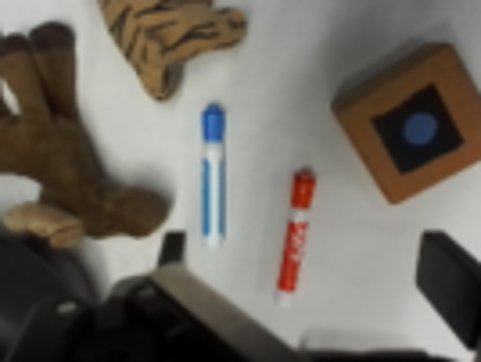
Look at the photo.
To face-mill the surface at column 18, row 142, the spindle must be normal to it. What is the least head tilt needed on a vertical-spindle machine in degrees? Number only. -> 10
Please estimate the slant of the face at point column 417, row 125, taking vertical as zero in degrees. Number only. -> 89
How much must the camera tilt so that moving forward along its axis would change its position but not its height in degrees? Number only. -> 74
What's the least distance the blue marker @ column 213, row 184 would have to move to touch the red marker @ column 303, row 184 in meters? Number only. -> 0.051
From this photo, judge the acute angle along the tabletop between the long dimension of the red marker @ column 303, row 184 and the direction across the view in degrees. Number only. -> 82
